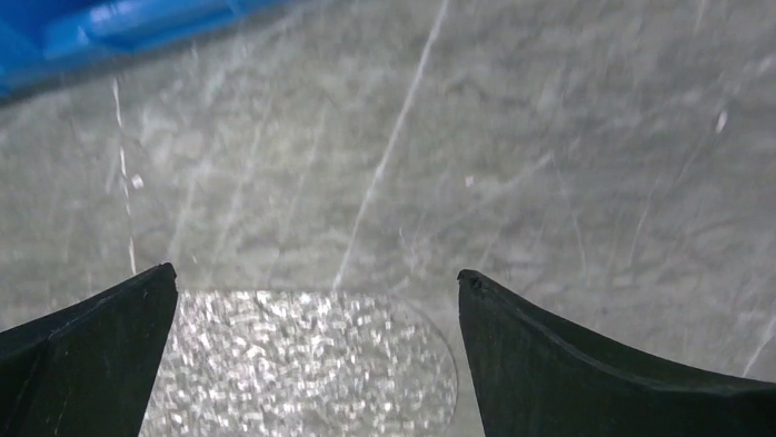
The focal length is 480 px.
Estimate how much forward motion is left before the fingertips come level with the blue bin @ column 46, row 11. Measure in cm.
15.6 cm
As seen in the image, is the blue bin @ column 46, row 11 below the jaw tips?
No
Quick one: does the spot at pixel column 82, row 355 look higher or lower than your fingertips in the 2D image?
Lower
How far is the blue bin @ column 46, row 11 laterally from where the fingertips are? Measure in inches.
Left: 5.6 in
